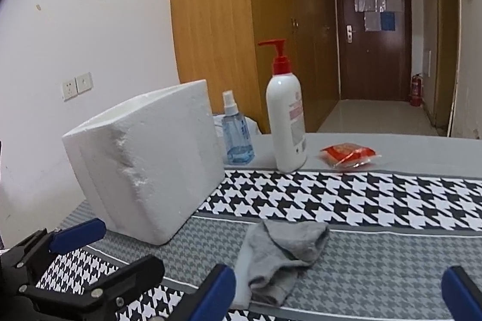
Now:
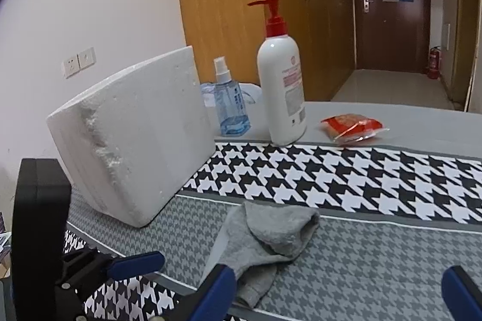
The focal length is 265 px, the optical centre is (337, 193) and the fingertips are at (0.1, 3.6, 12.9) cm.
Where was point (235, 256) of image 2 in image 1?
[263, 262]
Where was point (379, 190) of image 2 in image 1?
[377, 207]
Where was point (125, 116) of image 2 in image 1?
[151, 140]
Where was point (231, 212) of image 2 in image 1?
[250, 228]
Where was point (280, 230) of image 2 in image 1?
[302, 238]
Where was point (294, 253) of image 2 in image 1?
[312, 258]
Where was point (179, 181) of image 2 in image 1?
[195, 203]
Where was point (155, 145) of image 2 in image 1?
[176, 169]
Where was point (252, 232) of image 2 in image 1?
[276, 242]
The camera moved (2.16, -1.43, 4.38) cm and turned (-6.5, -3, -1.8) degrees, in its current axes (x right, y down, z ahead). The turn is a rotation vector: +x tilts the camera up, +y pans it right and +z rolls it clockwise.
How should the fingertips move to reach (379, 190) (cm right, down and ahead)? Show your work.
In image 1: (377, 207)
Lens distortion: small
With the camera's turn undone = (377, 207) rotated by (6.5, 3, 1.8) degrees = (391, 178)
Parallax in x = 391 - 379 = 12 px
Pixels from centre = 391 - 337 = 54 px
Depth = (focal length × move right - pixels from centre × move ahead) / parallax = (265 × 2.16 - 54 × 4.38) / 12 = (572.4 - 236.52) / 12 = 335.88 / 12 = 28.0 cm
Right of the camera = (x - centre x) × depth / focal length = (379 - 337) × 28.0 / 265 = 4.4 cm
Down from the camera = (y - centre y) × depth / focal length = (190 - 193) × 28.0 / 265 = -0.3 cm
From the fingertips = (right, down, depth) - fingertips = (4.4, -0.3, 28.0) - (0.1, 3.6, 12.9) = (4.3, -3.9, 15.1) cm
Between the fingers? no
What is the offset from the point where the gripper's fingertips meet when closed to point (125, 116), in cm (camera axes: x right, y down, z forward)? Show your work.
In image 1: (151, 140)
Lens distortion: too large to triangulate
Depth by eye ≈ 19.2 cm
Right of the camera ≈ -21.1 cm
Down from the camera ≈ -7.7 cm
From the fingertips = (right, down, depth) - fingertips = (-21.1, -7.7, 19.2) - (0.1, 3.6, 12.9) = (-21.2, -11.3, 6.3) cm
Between the fingers? no
